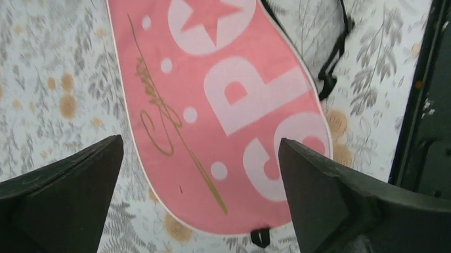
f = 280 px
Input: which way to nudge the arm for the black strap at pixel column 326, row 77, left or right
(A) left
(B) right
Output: B
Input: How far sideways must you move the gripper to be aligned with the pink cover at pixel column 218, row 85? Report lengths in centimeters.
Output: right 1.9 centimeters
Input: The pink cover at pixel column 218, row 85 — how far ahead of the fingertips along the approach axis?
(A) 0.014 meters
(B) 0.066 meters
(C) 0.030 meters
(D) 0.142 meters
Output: D
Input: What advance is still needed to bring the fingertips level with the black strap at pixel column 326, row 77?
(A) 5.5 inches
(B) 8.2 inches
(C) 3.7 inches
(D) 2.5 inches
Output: A
